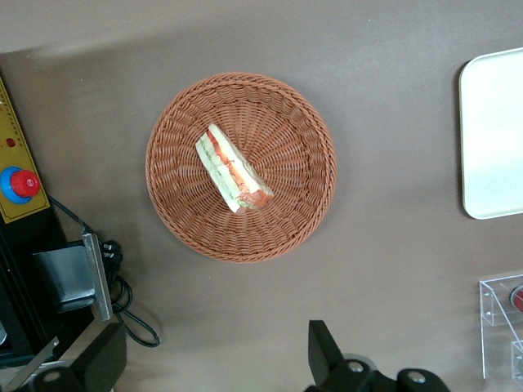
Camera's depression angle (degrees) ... 77
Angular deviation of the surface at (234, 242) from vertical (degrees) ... 36
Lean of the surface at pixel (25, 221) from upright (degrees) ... 3
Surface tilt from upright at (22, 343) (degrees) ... 88
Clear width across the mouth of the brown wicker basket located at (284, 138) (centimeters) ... 27
